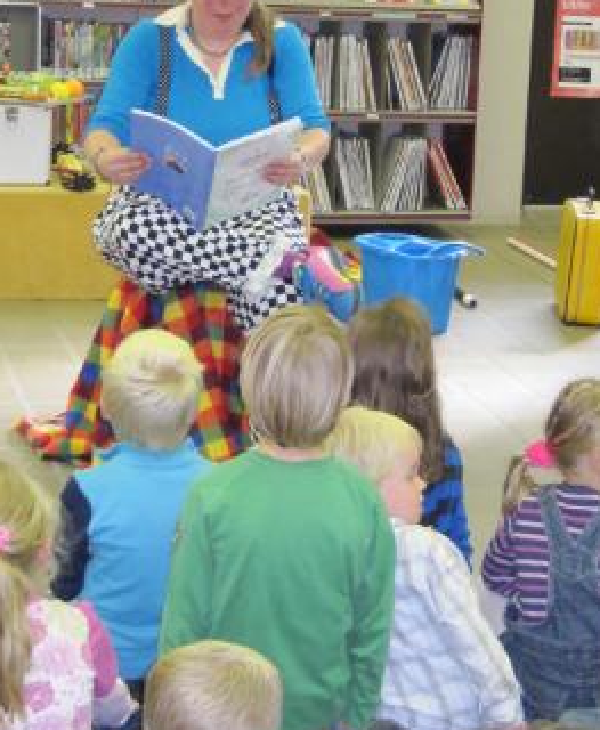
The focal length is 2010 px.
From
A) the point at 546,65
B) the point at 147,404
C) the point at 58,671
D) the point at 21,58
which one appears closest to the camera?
the point at 58,671

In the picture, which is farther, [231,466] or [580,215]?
[580,215]

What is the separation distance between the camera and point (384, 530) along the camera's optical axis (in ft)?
10.4

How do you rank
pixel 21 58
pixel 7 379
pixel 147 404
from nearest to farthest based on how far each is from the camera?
1. pixel 147 404
2. pixel 7 379
3. pixel 21 58

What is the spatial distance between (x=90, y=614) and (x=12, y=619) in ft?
0.58

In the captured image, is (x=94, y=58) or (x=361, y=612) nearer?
(x=361, y=612)

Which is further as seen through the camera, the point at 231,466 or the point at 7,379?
the point at 7,379

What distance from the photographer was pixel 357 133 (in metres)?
8.97

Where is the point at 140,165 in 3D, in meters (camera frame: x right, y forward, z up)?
(-0.37, 4.71, 0.47)

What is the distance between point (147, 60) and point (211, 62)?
153mm

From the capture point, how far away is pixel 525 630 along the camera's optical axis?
360 centimetres

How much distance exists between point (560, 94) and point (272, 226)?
4910 millimetres

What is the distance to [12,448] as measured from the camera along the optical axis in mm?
5538

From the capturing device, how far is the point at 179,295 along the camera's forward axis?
497cm

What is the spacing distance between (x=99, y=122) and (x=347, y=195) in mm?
4107

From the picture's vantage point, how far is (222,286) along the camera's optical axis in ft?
16.1

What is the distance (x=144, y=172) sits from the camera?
4757mm

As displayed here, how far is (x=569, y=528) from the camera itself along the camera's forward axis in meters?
3.51

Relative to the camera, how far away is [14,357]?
6.52 meters

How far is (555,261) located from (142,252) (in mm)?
3613

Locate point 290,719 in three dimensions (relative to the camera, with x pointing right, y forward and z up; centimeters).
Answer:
(-1, 321, -56)

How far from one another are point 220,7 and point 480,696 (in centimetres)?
196

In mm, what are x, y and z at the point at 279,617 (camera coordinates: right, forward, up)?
(-32, 3145, -392)
